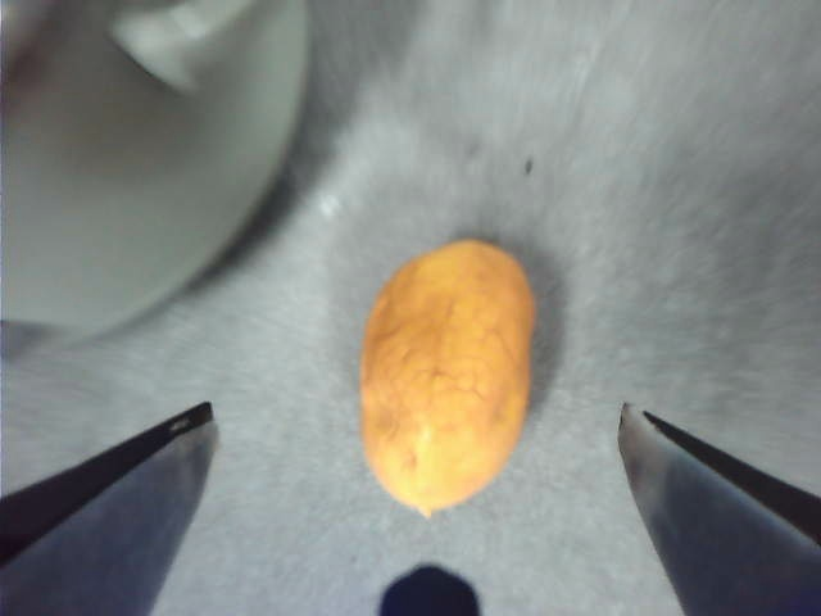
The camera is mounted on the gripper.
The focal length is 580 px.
How far is the potato laterally from where the fingertips are?
=> Should be 0.008 m to the right.
How far does the arm still need to advance before the fingertips are even with the potato?
=> 0.044 m in the pointing direction.
